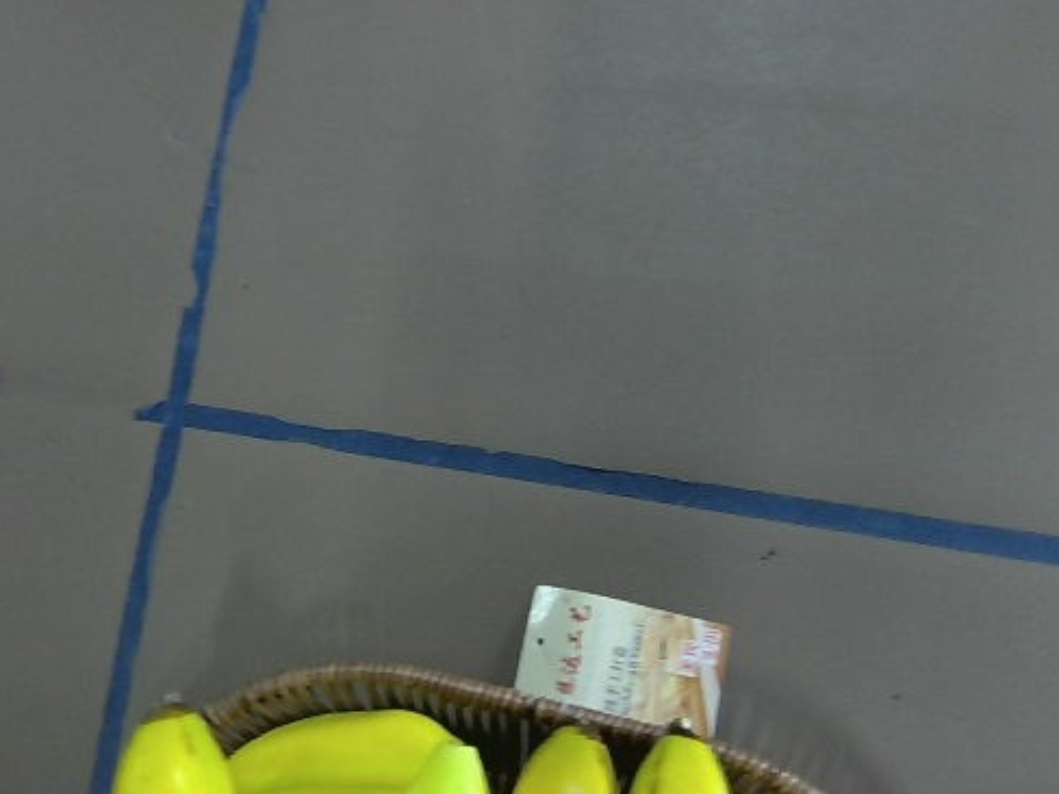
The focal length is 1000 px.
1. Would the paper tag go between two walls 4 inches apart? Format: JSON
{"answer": true}
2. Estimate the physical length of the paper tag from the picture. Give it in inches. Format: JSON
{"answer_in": 2.8}
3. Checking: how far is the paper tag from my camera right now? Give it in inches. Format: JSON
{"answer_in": 13.7}
